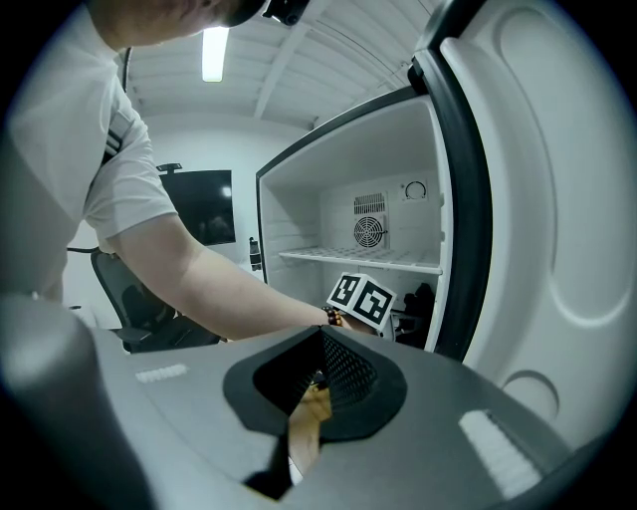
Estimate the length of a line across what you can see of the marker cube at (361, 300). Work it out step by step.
Real span ≈ 6.2 cm
Edge pixels: (353, 316), (373, 279)
Span in pixels = √((373 − 353)² + (316 − 279)²) = 42 px
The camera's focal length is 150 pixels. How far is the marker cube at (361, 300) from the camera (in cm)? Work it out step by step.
Depth = focal length × real span ÷ span in pixels = 150 × 6.2 ÷ 42 = 22.1 cm
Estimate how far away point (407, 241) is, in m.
0.323
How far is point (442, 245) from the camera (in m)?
0.142
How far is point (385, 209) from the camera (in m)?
0.352
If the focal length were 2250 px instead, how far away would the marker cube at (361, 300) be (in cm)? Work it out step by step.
Depth = focal length × real span ÷ span in pixels = 2250 × 6.2 ÷ 42 = 332.1 cm
